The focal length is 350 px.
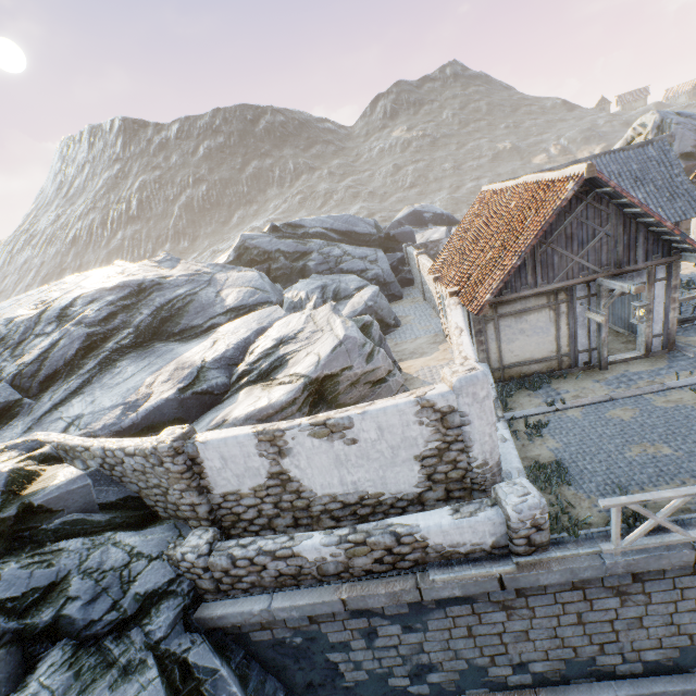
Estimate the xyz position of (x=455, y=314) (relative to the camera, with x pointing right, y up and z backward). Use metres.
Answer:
(3.14, 0.97, -10.21)

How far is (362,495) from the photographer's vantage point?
23.7ft

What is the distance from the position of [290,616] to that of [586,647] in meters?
5.59

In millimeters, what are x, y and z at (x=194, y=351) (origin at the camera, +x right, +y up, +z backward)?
(-5942, -147, -13438)

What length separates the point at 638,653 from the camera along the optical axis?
645 cm

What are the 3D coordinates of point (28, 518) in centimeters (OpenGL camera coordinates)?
(-628, -335, -685)

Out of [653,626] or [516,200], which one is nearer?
[653,626]

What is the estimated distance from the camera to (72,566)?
6504mm

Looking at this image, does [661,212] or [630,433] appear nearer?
[630,433]

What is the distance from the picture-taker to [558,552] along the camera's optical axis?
609cm

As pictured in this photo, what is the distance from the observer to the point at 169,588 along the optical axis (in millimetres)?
6828

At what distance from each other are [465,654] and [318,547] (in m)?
3.62

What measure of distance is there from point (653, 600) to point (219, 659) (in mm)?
8003

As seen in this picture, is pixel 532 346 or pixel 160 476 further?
pixel 532 346

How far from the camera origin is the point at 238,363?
12789 millimetres

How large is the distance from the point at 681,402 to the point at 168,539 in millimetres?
12668

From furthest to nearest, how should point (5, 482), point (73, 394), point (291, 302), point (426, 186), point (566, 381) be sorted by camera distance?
1. point (426, 186)
2. point (291, 302)
3. point (73, 394)
4. point (566, 381)
5. point (5, 482)

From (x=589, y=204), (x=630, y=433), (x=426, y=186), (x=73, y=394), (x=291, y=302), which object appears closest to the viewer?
(x=630, y=433)

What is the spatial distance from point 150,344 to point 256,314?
15.2 ft

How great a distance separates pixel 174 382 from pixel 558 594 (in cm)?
1129

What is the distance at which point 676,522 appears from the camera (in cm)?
608

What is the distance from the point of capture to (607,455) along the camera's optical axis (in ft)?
25.8

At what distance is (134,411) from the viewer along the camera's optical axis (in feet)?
34.7
